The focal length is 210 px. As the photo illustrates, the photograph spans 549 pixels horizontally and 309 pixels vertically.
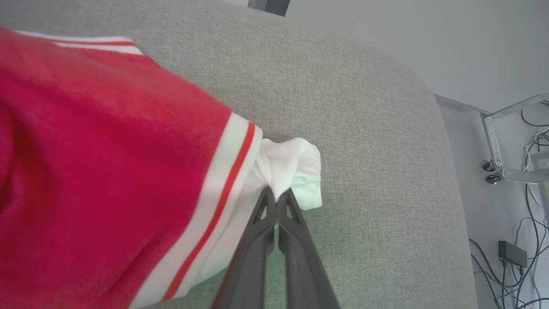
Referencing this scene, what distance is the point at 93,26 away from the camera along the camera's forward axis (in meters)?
0.157
